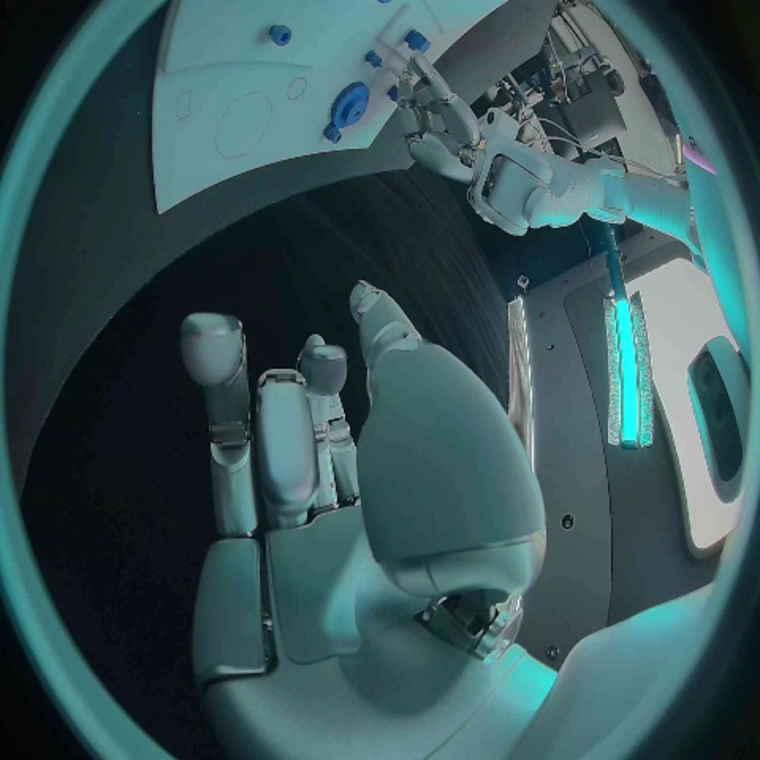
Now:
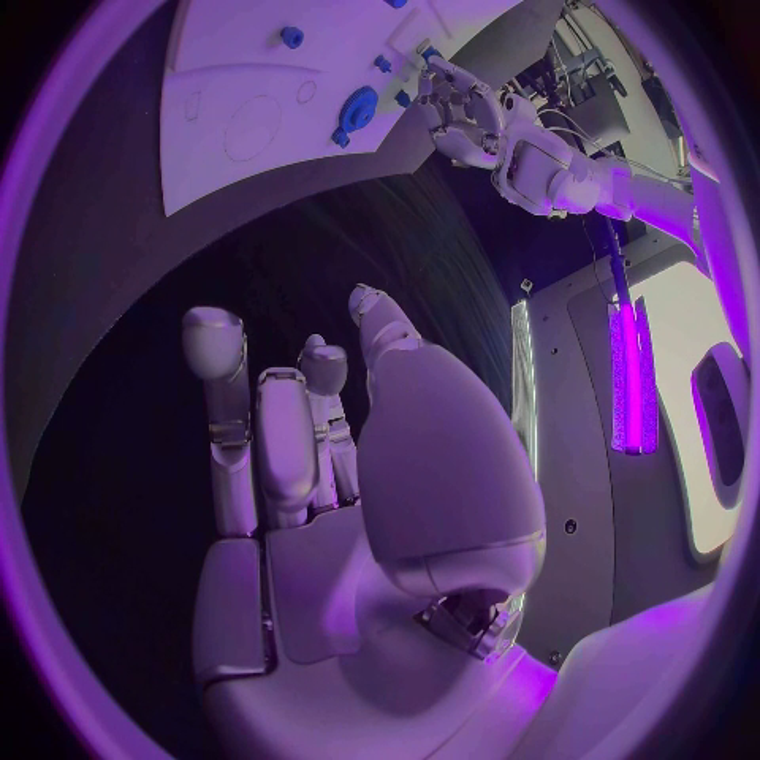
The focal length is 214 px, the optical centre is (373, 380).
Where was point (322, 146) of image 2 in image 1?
[314, 142]
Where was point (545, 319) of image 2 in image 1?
[542, 315]
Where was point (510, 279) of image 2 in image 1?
[507, 275]
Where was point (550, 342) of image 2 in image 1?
[546, 339]
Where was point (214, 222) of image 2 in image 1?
[207, 219]
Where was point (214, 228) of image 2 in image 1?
[207, 225]
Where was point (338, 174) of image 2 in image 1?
[331, 171]
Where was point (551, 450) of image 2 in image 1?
[548, 446]
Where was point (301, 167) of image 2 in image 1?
[294, 163]
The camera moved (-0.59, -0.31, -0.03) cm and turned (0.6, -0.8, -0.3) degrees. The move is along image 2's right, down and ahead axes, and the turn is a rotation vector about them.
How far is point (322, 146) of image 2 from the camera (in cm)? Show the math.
Same point in image 1: (314, 142)
Lens distortion: too large to triangulate
Estimated depth ≈ 22.8 cm
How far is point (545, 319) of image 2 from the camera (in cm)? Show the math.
Same point in image 1: (542, 315)
Lens distortion: too large to triangulate
Estimated depth ≈ 215.5 cm
